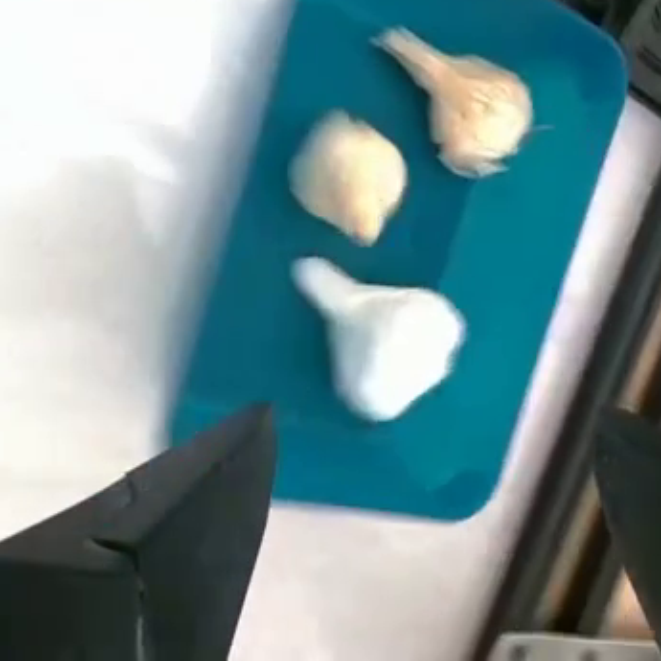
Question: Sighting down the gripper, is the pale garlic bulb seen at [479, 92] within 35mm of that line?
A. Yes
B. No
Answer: B.

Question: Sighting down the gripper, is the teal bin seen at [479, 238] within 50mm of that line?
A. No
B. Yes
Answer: B.

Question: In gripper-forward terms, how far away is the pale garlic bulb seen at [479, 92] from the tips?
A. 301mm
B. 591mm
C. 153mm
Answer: C.

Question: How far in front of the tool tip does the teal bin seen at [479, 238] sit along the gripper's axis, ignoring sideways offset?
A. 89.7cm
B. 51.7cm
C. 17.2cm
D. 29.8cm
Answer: C.

